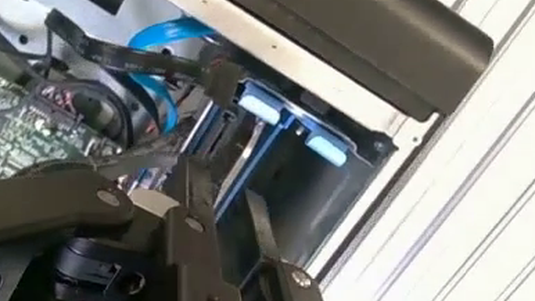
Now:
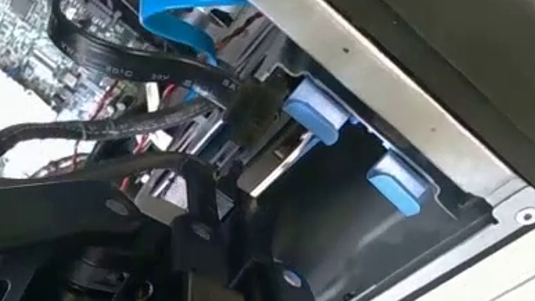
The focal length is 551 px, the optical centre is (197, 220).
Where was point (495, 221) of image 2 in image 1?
[396, 148]
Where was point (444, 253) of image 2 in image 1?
[370, 181]
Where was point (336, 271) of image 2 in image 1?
[298, 251]
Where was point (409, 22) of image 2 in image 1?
[308, 20]
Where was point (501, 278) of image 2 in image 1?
[431, 288]
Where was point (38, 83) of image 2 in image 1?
hidden
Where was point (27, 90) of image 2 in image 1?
hidden
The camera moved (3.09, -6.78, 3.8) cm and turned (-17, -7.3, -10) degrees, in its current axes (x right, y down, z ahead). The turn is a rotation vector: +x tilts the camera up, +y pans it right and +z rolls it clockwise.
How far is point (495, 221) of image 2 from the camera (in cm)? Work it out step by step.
Match in image 1: (396, 148)
Lens distortion: small
Without the rotation = (396, 148) rotated by (17, 7.3, 10) degrees = (527, 9)
Parallax in y = 9 − 221 = -212 px
Pixels from centre = 9 − 220 = -211 px
Depth = (focal length × move down − pixels from centre × move ahead) / parallax = (551 × (-6.78) − (-211) × 3.8) / (-212) = (-3735.78 − (-801.8)) / (-212) = -2933.98 / (-212) = 13.8 cm
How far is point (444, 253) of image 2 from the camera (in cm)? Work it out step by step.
Match in image 1: (370, 181)
Lens distortion: small
Without the rotation = (370, 181) rotated by (17, 7.3, 10) degrees = (485, 44)
Parallax in y = 44 − 253 = -209 px
Pixels from centre = 44 − 220 = -176 px
Depth = (focal length × move down − pixels from centre × move ahead) / parallax = (551 × (-6.78) − (-176) × 3.8) / (-209) = (-3735.78 − (-668.8)) / (-209) = -3066.98 / (-209) = 14.7 cm
